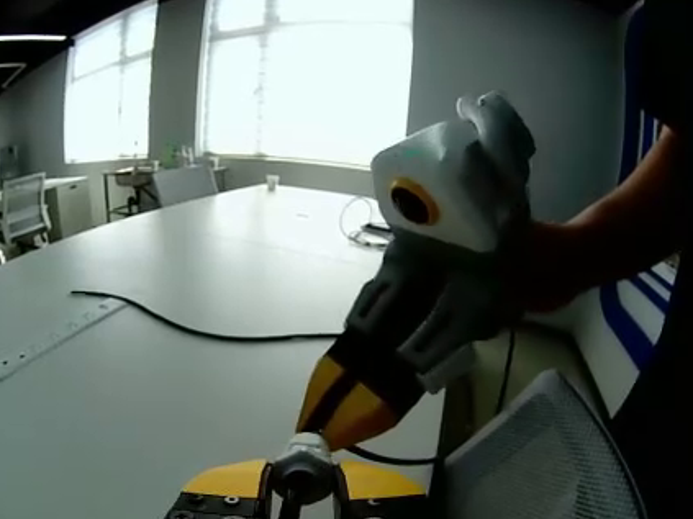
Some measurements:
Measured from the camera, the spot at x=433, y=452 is one foot away.
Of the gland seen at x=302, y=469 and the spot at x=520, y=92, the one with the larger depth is the spot at x=520, y=92.
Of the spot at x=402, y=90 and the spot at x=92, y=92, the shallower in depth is the spot at x=402, y=90.
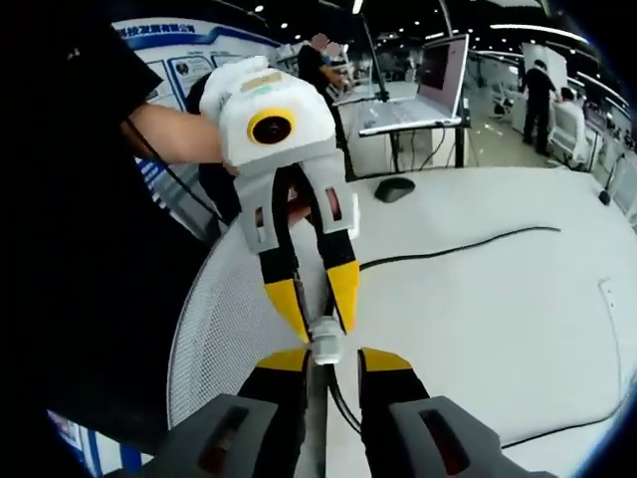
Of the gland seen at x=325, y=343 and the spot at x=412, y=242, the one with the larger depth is the spot at x=412, y=242.
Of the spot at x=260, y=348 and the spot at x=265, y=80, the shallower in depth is the spot at x=265, y=80.
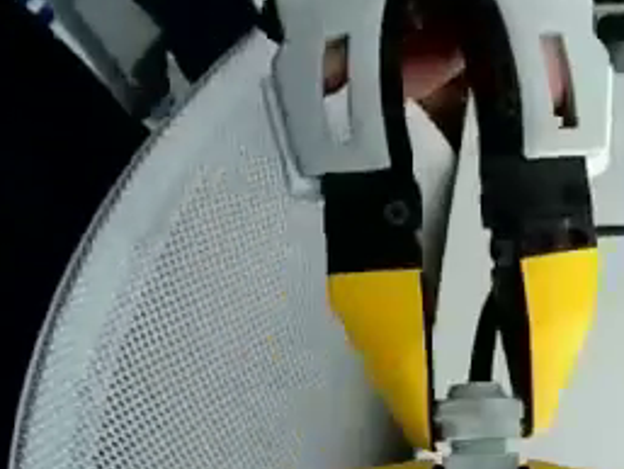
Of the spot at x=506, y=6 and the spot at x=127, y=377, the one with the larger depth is the spot at x=127, y=377.
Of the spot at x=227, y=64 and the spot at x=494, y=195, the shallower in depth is the spot at x=494, y=195.
